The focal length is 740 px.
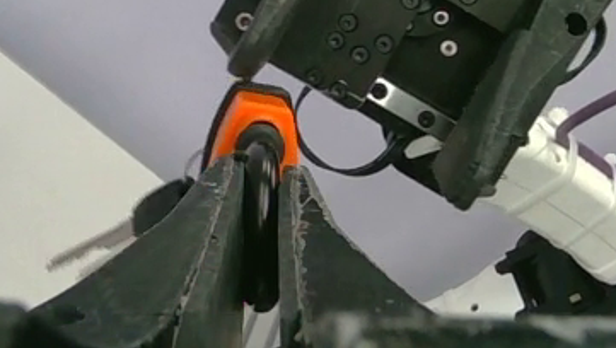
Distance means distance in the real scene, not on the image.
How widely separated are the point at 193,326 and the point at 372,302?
0.020m

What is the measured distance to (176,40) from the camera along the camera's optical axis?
854mm

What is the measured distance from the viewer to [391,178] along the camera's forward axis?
890 millimetres

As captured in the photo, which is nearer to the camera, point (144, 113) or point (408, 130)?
point (408, 130)

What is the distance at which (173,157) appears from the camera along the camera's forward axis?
3.091 ft

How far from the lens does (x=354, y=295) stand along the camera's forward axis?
8.3cm

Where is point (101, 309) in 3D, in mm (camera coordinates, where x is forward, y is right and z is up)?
(76, -21, -14)

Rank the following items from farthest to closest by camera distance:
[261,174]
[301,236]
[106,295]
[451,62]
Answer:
[451,62] → [261,174] → [301,236] → [106,295]

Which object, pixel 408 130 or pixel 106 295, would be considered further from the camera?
pixel 408 130

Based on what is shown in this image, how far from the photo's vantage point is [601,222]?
47.0cm

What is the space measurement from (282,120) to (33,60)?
0.825 meters

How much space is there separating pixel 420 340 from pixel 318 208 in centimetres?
8.2

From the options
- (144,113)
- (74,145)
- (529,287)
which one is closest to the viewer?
(529,287)

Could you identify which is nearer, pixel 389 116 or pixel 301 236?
pixel 301 236

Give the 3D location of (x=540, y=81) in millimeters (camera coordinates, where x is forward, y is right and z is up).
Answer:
(212, 67, 27)

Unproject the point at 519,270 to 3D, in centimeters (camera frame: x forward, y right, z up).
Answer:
(58.5, 16.3, -7.3)

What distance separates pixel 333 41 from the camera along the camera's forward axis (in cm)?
25.8

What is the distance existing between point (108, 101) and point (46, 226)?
21.8 centimetres

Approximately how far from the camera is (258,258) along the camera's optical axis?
13.2 cm

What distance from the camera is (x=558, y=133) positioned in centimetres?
45.1

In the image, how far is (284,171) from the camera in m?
0.137

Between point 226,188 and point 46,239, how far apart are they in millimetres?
670
